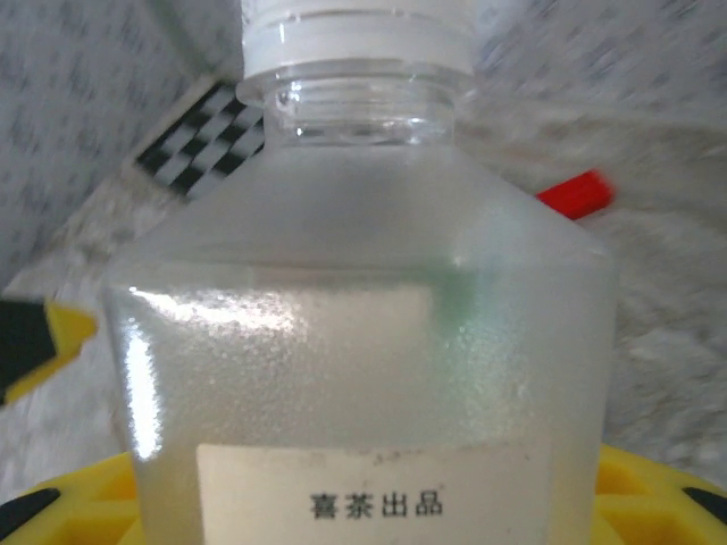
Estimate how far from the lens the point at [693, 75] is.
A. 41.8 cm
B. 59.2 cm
A
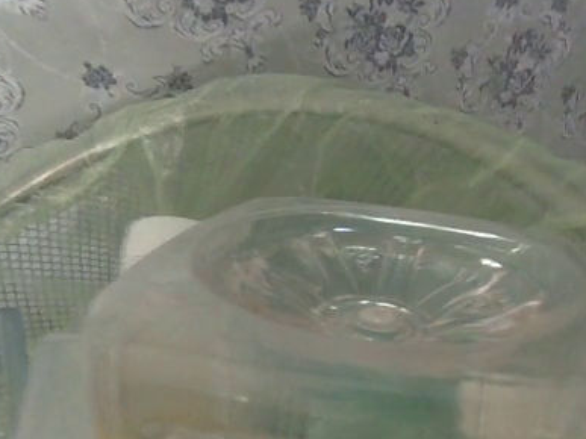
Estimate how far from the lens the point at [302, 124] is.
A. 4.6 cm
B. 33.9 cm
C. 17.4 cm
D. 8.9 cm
C
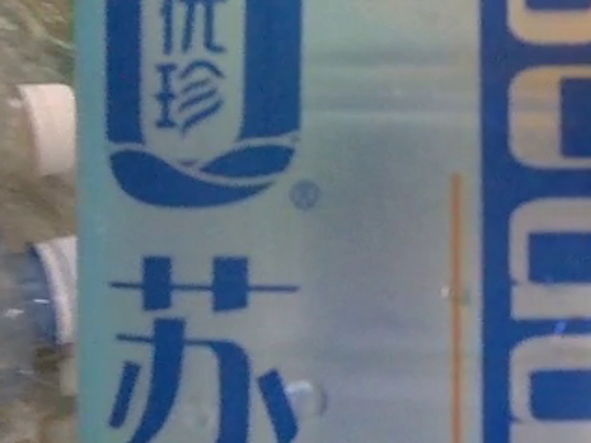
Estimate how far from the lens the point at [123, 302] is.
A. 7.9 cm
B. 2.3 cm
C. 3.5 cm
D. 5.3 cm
D
